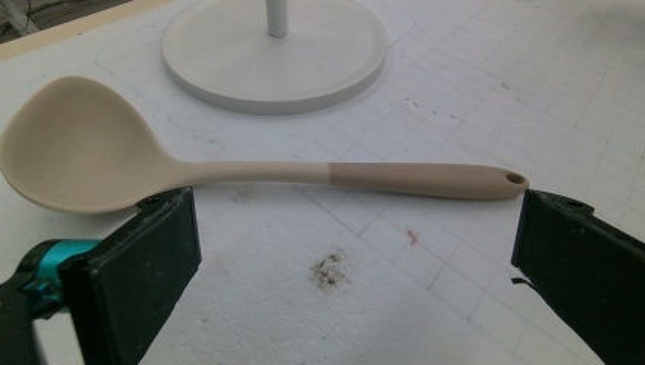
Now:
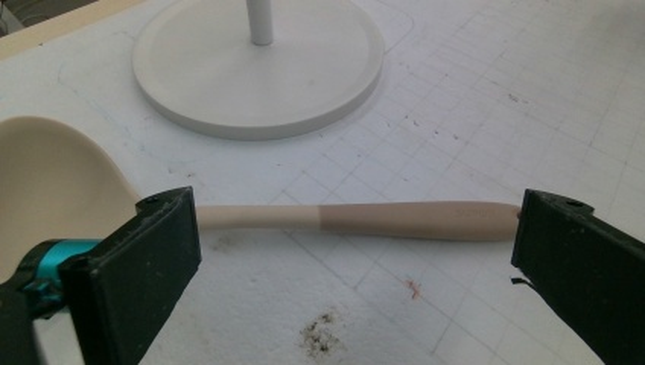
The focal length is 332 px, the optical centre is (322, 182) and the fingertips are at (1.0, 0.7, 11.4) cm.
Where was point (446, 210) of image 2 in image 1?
[442, 170]
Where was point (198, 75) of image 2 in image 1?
[220, 59]
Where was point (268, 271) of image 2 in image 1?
[282, 219]
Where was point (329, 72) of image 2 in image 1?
[337, 60]
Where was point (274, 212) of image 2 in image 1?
[288, 167]
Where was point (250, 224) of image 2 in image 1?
[266, 177]
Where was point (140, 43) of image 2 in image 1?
[168, 33]
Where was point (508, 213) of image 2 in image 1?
[498, 176]
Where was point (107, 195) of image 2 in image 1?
[142, 155]
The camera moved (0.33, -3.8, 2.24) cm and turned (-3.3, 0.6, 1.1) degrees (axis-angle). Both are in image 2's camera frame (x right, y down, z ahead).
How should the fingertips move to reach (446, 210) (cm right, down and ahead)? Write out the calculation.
Same point in image 1: (442, 170)
Lens distortion: small
Without the rotation = (442, 170) rotated by (3.3, -0.6, -1.1) degrees = (438, 149)
Shift in y = 149 - 210 = -61 px
Pixels from centre = 149 - 182 = -33 px
Depth = (focal length * move down - pixels from centre * move ahead) / shift = (332 * (-3.8) - (-33) * 2.24) / (-61) = (-1261.6 - (-73.92)) / (-61) = -1187.68 / (-61) = 19.5 cm
Right of the camera = (x - centre x) * depth / focal length = (446 - 322) * 19.5 / 332 = 7.3 cm
Down from the camera = (y - centre y) * depth / focal length = (210 - 182) * 19.5 / 332 = 1.6 cm
From the fingertips = (right, down, depth) - fingertips = (7.3, 1.6, 19.5) - (1.0, 0.7, 11.4) = (6.3, 0.9, 8.1) cm
Between the fingers? no
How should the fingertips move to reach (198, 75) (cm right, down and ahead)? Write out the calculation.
Same point in image 1: (220, 59)
Lens distortion: small
Without the rotation = (220, 59) rotated by (3.3, -0.6, -1.1) degrees = (211, 38)
Shift in y = 38 - 75 = -37 px
Pixels from centre = 38 - 182 = -144 px
Depth = (focal length * move down - pixels from centre * move ahead) / shift = (332 * (-3.8) - (-144) * 2.24) / (-37) = (-1261.6 - (-322.56)) / (-37) = -939.04 / (-37) = 25.4 cm
Right of the camera ≈ -9.6 cm
Down from the camera ≈ -8.3 cm
From the fingertips = (right, down, depth) - fingertips = (-9.6, -8.3, 25.4) - (1.0, 0.7, 11.4) = (-10.6, -9.0, 14.0) cm
Between the fingers? no
